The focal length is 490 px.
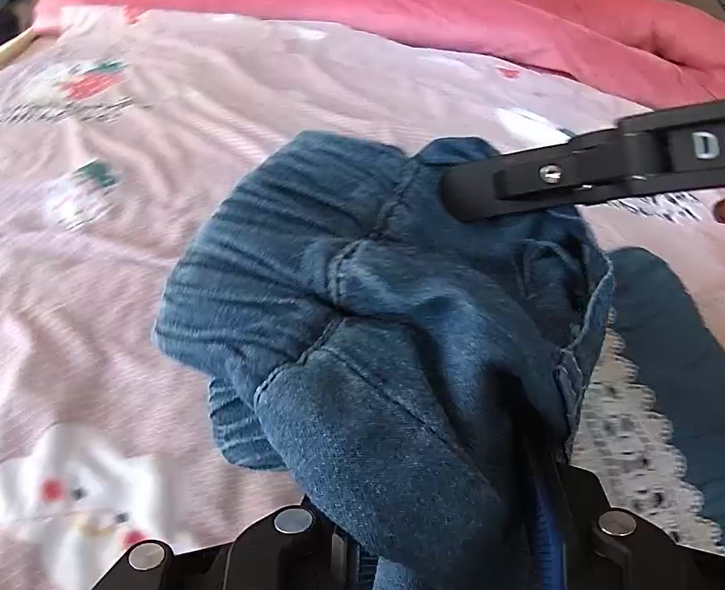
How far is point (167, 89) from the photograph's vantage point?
18.63 inches

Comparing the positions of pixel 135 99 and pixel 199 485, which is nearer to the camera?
pixel 199 485

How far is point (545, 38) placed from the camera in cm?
71.2

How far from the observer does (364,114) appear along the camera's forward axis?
1.574 ft

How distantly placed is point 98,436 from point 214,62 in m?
0.493

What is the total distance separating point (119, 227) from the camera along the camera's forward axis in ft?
1.001

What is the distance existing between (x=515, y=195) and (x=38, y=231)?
0.312 metres

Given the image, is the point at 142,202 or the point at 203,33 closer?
the point at 142,202

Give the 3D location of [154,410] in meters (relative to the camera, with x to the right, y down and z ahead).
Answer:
(-0.097, 0.051, 0.207)

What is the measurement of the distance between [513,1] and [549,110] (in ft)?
1.032

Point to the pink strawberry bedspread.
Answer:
[14,281]

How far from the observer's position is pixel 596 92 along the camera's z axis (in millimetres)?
695

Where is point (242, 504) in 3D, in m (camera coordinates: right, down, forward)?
(-0.051, 0.083, 0.182)

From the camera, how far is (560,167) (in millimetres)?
119

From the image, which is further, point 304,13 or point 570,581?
point 304,13

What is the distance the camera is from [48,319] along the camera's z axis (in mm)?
228

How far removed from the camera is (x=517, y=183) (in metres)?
0.132

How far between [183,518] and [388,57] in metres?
0.617
